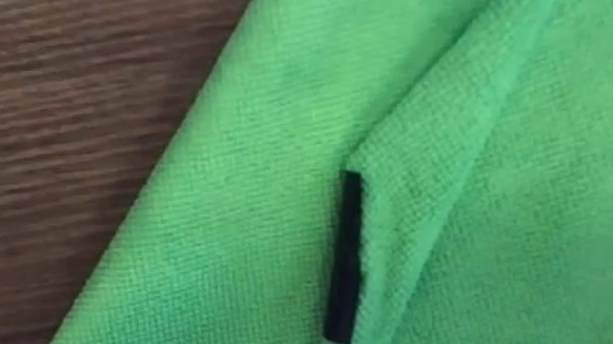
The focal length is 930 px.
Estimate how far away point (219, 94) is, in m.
0.264
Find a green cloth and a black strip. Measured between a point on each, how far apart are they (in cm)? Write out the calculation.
Green cloth: at (542, 38), depth ≈ 26.2 cm
Black strip: at (346, 253), depth ≈ 27.8 cm
Gap across the image ≈ 8.0 cm
Depth gap = 27.8 - 26.2 = 1.6 cm
Straight-line distance = √(gap across the image² + depth gap²) = √(8.0² + 1.6²) = 8.2 cm
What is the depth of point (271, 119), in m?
0.267
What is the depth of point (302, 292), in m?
0.287
